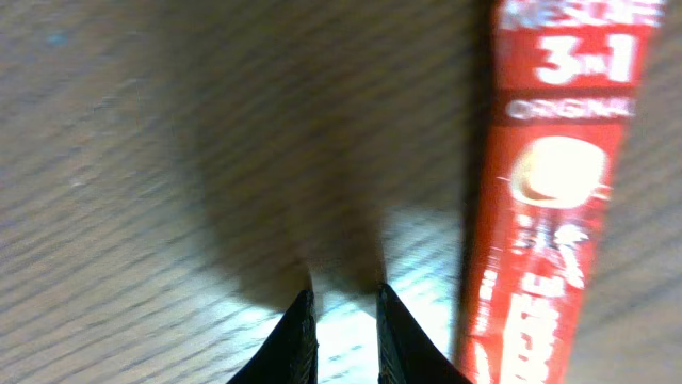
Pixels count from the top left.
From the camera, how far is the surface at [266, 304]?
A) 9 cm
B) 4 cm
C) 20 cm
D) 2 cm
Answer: A
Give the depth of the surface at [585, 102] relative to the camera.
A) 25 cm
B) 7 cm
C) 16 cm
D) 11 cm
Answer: B
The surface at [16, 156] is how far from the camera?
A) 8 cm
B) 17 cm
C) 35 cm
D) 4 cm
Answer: A
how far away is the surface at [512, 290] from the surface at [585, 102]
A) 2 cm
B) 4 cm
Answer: B
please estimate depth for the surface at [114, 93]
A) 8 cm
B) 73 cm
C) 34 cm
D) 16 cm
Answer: A
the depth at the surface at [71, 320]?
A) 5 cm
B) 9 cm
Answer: B
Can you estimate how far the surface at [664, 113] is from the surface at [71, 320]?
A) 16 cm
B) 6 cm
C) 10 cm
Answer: A
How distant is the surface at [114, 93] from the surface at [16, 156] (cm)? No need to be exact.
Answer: 3 cm
